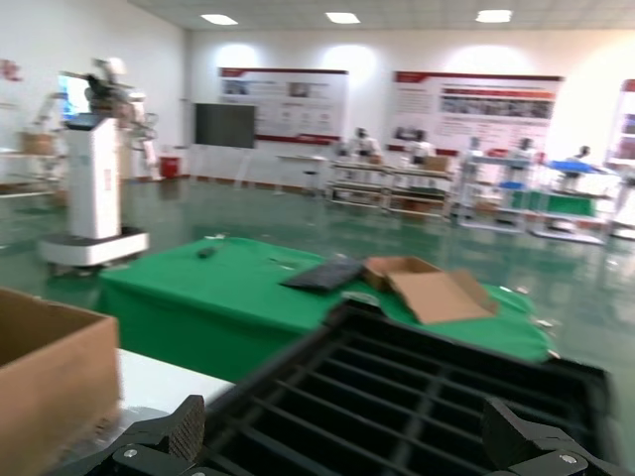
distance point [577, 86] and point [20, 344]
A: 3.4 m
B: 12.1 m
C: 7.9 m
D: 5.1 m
C
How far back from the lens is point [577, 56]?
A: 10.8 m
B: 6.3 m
B
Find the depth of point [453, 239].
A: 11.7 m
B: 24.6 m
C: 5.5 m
C
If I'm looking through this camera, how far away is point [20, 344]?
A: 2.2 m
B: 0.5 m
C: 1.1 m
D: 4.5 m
B
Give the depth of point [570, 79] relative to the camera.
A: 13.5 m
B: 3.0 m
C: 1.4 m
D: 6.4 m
D
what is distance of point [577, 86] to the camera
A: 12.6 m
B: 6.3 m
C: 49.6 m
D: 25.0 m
B
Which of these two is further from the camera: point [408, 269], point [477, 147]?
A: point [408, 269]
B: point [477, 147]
B
